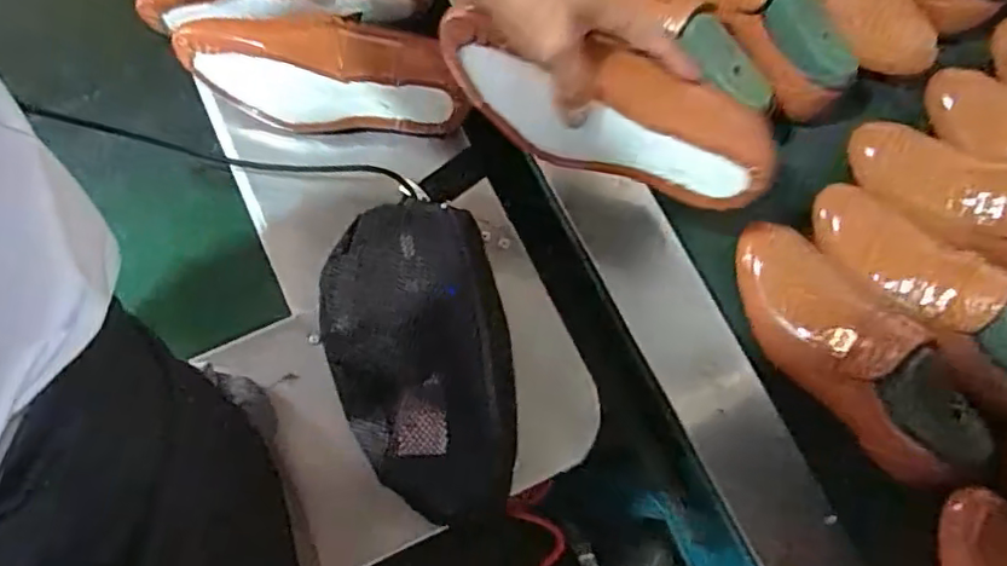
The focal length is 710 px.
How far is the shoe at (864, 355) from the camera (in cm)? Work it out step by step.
Opposite edges: (738, 238), (984, 475)
Real span parallel to the image plane ≈ 28.3 cm
Span in the image = √((984 - 738)² + (475 - 238)²) = 342 px
Distance = focal length · real span / span in the image = 710 · 28.3 / 342 = 58.8 cm
